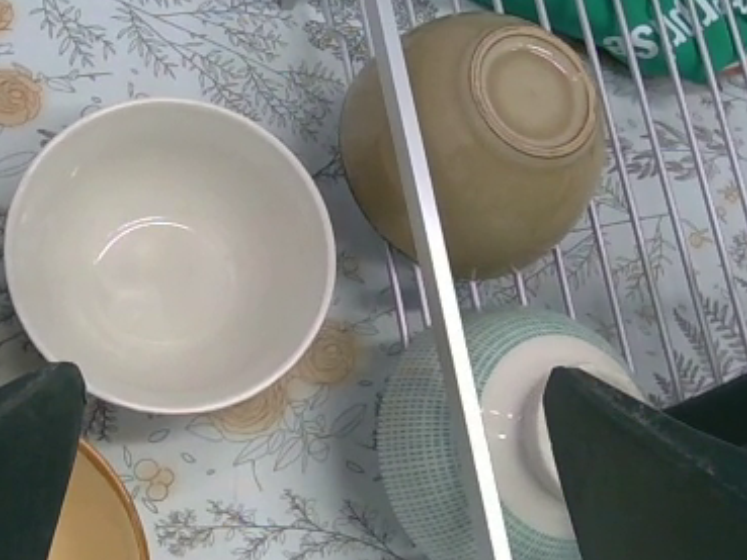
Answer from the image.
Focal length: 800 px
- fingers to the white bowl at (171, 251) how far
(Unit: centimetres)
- 19.4 cm
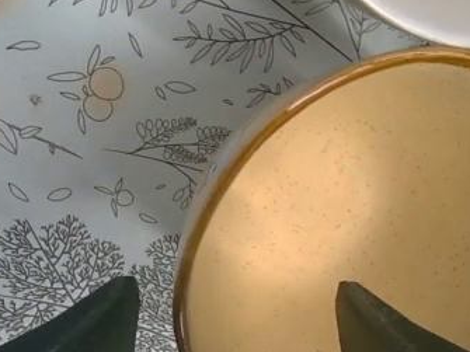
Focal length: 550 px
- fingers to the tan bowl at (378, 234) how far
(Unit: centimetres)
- 6.7 cm
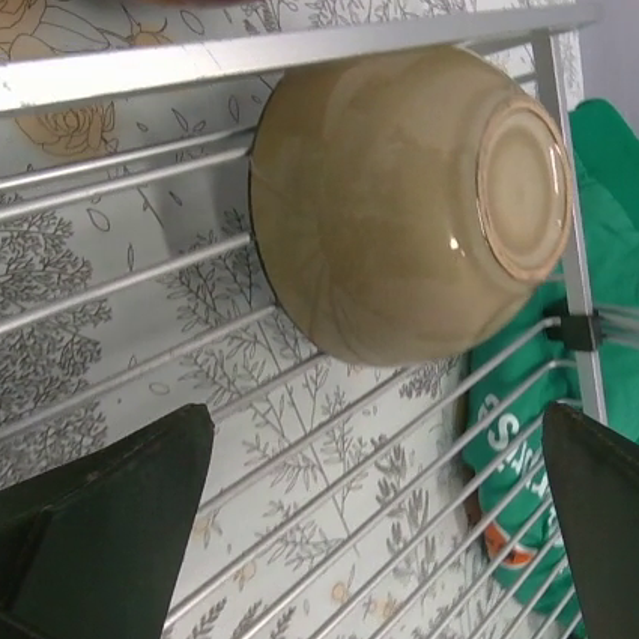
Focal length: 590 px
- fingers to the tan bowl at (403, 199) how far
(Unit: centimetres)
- 5.6 cm
